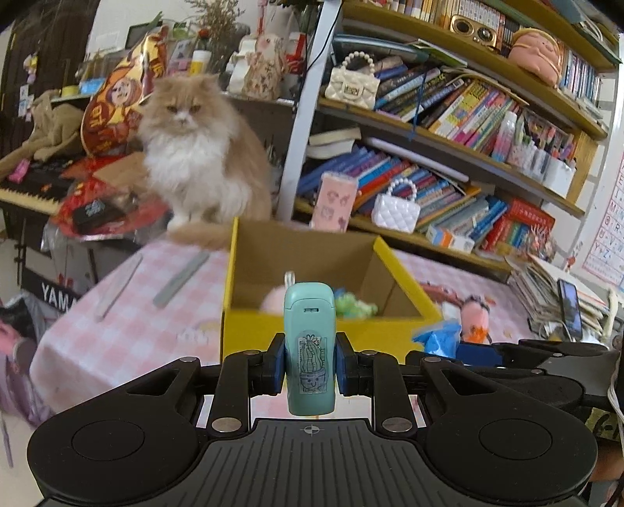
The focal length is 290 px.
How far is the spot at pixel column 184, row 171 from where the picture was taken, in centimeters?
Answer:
47.2 cm.
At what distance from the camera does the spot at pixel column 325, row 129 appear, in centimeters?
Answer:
73.7 cm.
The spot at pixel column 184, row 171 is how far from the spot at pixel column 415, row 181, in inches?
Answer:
23.7 in.
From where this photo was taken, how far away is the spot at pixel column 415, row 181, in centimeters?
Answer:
76.0 cm.
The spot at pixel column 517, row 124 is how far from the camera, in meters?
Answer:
0.602 m.
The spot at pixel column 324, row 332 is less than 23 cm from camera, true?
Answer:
Yes.
